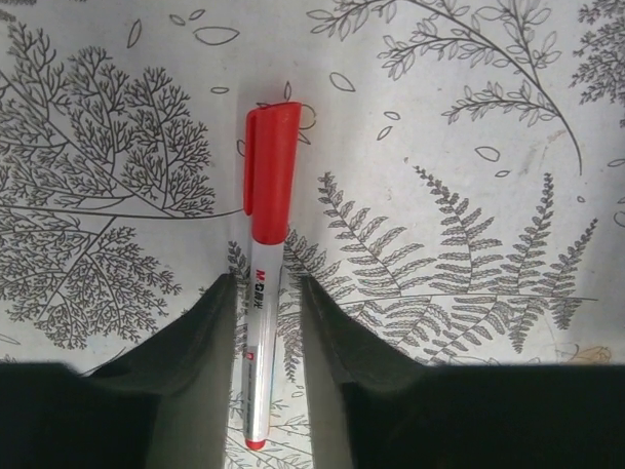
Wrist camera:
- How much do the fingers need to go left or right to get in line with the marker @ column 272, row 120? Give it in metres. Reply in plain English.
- 0.001 m to the right or so.
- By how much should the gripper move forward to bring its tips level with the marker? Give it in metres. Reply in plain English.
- 0.016 m ahead.
